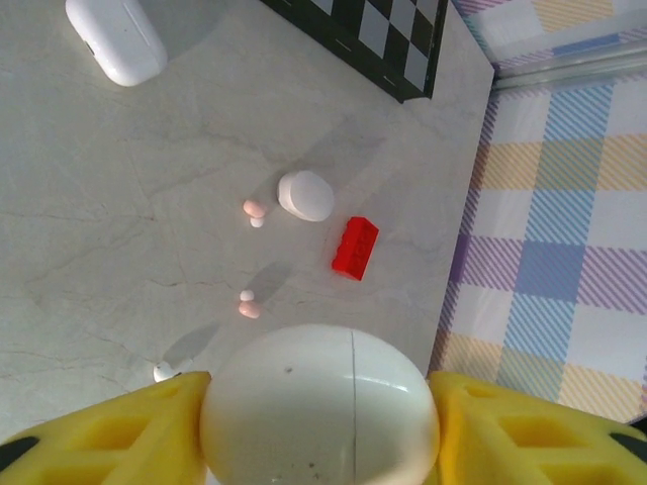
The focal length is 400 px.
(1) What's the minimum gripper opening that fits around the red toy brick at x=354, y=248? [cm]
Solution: 3.7
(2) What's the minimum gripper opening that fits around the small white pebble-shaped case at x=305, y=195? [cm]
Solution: 4.3
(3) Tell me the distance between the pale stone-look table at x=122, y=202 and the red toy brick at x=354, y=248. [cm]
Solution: 23.2
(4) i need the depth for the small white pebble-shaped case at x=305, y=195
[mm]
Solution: 365
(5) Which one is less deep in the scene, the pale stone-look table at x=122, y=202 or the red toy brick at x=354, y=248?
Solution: pale stone-look table
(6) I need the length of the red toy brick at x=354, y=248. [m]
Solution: 0.067
